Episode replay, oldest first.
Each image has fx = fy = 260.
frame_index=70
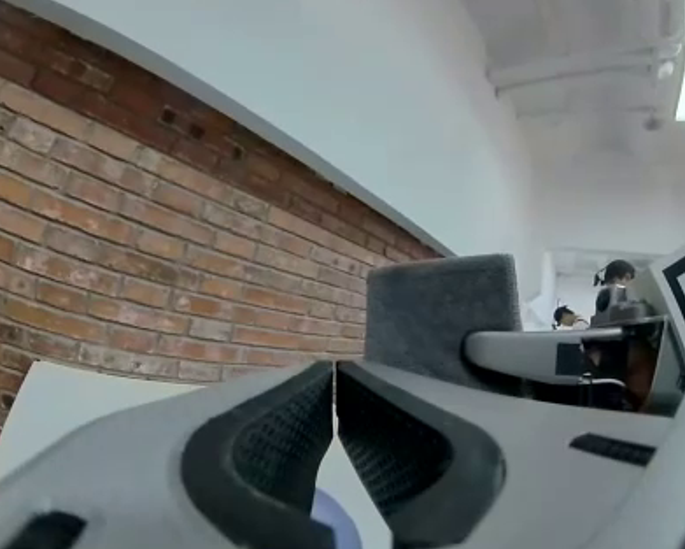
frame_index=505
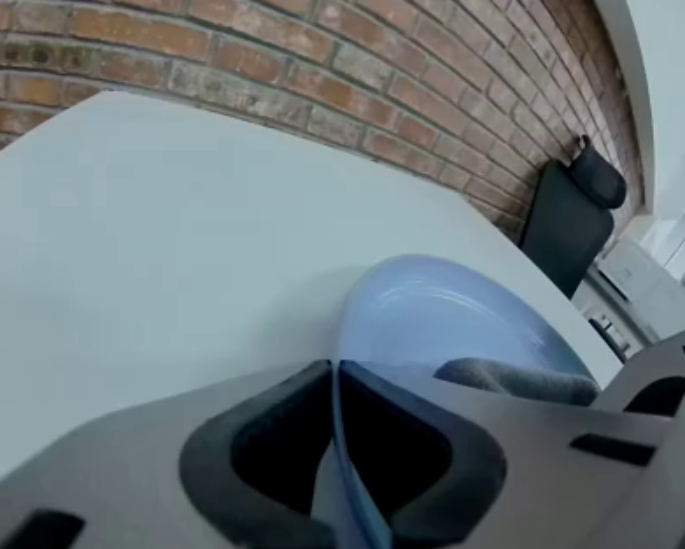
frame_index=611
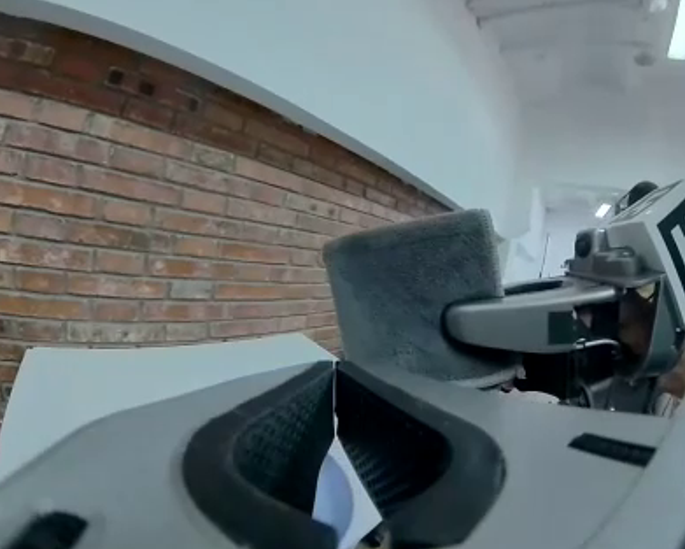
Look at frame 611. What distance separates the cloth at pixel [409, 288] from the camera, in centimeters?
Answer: 17.3 cm.
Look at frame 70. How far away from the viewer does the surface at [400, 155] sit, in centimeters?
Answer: 86.3 cm.
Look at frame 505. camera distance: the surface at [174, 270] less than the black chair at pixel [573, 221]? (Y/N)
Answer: Y.
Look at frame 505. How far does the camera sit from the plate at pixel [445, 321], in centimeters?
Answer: 19.5 cm.
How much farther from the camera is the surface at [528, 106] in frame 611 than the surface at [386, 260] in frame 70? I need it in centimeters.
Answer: 123.0 cm.
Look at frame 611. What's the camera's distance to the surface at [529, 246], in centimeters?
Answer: 368.3 cm.
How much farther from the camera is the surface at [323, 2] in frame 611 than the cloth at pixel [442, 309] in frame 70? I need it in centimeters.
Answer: 31.6 cm.
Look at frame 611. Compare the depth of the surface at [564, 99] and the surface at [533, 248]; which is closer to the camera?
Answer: The surface at [564, 99].
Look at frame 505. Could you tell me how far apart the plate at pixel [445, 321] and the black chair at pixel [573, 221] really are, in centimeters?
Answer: 98.3 cm.
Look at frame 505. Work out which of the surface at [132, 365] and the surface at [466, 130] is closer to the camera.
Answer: The surface at [132, 365].
